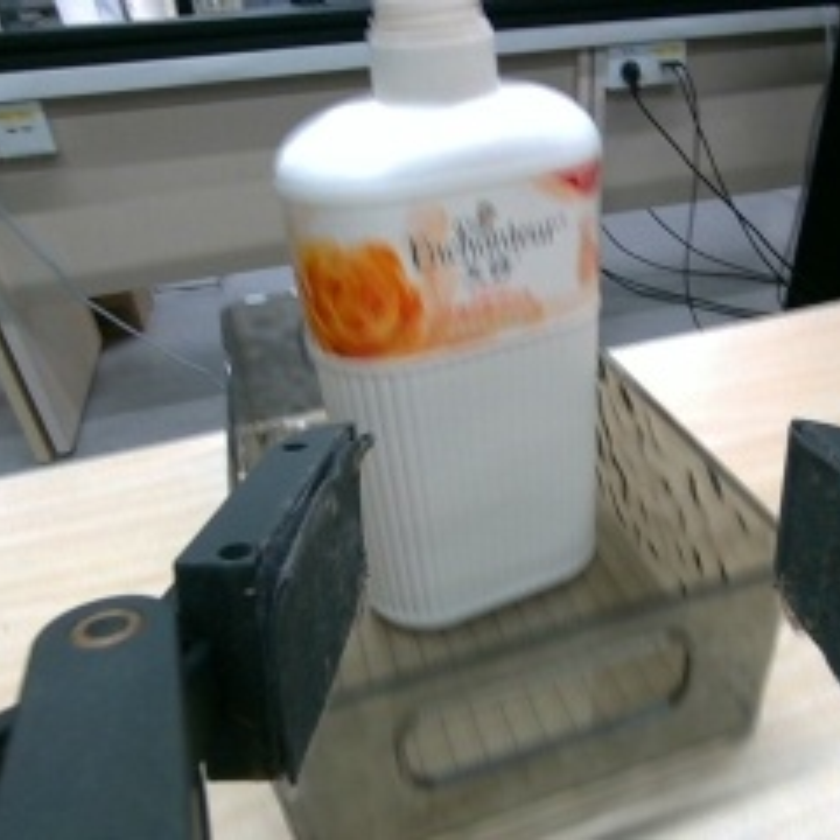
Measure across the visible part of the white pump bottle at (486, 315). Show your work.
Physical size ≈ 9.2 cm
Opposite edges: (306, 315), (596, 315)
Size in the image = 596 - 306 = 290 px
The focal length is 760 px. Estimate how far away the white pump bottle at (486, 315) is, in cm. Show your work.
Distance = focal length · physical size / size in the image = 760 · 9.2 / 290 = 24.1 cm
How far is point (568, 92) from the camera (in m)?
1.50
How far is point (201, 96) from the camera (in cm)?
125.6
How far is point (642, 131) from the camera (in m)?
1.58
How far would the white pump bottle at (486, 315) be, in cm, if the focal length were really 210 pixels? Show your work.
Distance = focal length · physical size / size in the image = 210 · 9.2 / 290 = 6.7 cm
